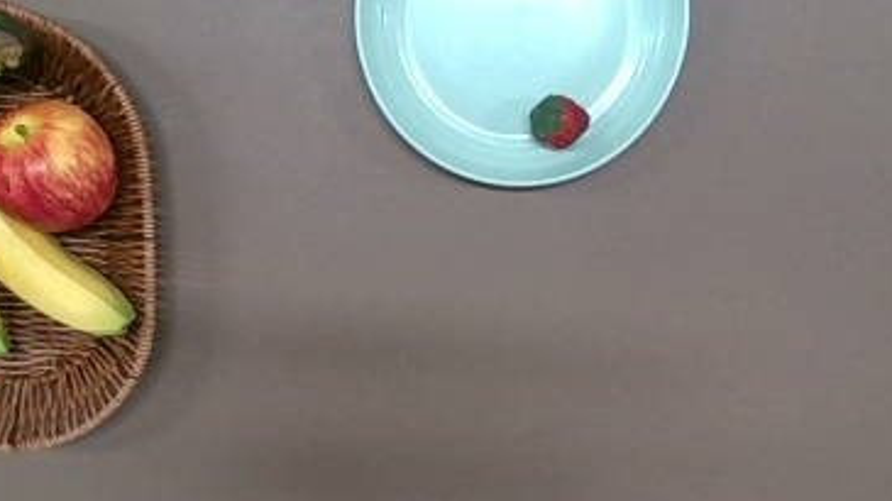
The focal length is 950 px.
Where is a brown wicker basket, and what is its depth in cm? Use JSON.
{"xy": [20, 397], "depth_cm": 62.1}
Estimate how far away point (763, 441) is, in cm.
64.1
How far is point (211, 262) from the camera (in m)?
0.615
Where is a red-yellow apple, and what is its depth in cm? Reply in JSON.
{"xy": [42, 167], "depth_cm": 53.0}
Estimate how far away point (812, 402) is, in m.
0.635
